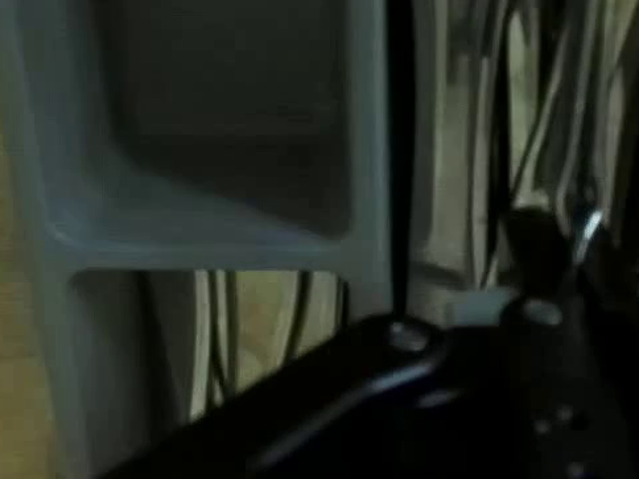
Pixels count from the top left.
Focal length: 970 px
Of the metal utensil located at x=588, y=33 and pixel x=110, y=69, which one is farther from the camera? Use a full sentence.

Of pixel x=110, y=69 and the metal utensil located at x=588, y=33, the more distant from the viewpoint is pixel x=110, y=69.

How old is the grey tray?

Can't tell from the photo.

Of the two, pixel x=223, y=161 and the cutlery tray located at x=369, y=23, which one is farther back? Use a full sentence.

Ranking pixel x=223, y=161 and the cutlery tray located at x=369, y=23 by depth, the farther comes out as pixel x=223, y=161.

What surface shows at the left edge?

A tan surface that looks like wood shows at the left edge.

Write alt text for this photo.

A dim close-up of a grey compartment tray beside shiny metal utensils, with black gripper parts in front.

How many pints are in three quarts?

There are six pints in three quarts.

